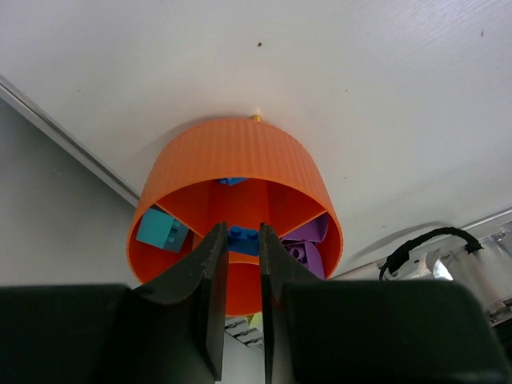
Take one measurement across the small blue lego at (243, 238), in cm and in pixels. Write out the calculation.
Actual size ≈ 1.1 cm
Endpoints: (241, 252), (246, 228)
Size in the image = √((246 - 241)² + (252 - 228)²) = 25 px
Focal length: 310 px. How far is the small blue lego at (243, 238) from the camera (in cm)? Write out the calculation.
Depth = focal length × actual size / size in the image = 310 × 1.1 / 25 = 13.6 cm
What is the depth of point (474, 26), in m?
0.22
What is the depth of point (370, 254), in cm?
37.4
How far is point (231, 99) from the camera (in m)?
0.24
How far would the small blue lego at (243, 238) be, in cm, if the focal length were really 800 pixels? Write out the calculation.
Depth = focal length × actual size / size in the image = 800 × 1.1 / 25 = 35.2 cm
